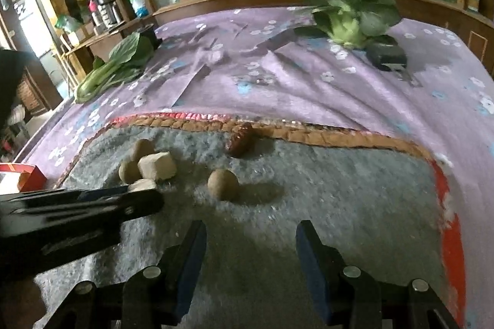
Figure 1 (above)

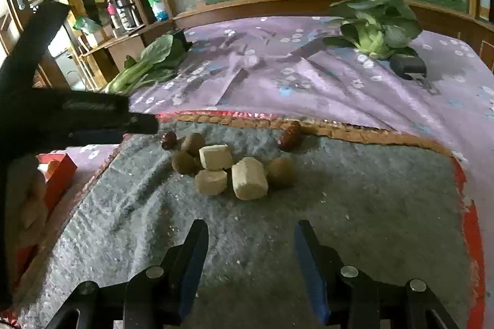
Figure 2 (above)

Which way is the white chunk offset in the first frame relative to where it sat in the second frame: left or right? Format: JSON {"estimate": "left"}
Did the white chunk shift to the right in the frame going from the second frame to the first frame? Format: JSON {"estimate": "no"}
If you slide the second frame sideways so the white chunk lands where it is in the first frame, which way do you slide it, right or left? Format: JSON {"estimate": "left"}
